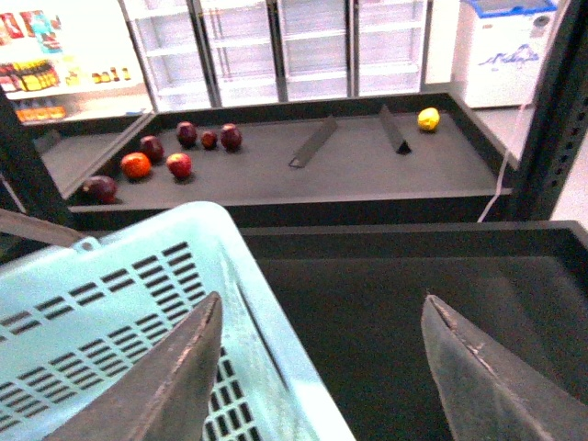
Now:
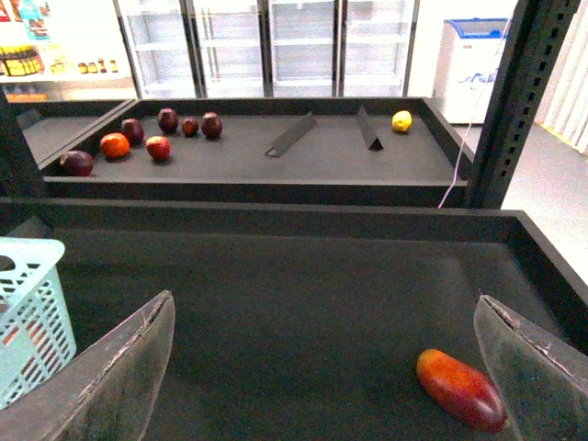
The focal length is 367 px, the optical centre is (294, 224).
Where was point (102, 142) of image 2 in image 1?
[123, 163]
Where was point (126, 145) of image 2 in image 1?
[147, 165]
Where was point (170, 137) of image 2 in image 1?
[189, 151]
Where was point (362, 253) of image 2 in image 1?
[402, 274]
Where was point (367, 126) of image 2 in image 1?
[392, 126]
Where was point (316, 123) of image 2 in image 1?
[338, 126]
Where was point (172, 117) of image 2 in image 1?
[190, 131]
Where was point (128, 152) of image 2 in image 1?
[149, 172]
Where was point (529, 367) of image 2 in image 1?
on the gripper
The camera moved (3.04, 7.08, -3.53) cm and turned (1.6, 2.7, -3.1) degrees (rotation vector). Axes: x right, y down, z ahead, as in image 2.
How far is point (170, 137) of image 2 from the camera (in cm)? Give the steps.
In image 1: (189, 151)
Lens distortion: small
Without the rotation = (189, 151) rotated by (-1.6, -2.7, 3.1) degrees = (175, 155)
Disparity in y = 155 - 137 = 18 px
Pixels from centre = 155 - 224 = -69 px
Depth = (focal length * move down - pixels from centre * move ahead) / disparity = (367 * 7.08 - (-69) * (-3.53)) / 18 = (2598.36 - 243.57) / 18 = 2354.79 / 18 = 130.8 cm
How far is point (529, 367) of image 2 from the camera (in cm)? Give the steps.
In image 1: it moves with the camera, so can't triangulate
Depth: about 7.8 cm
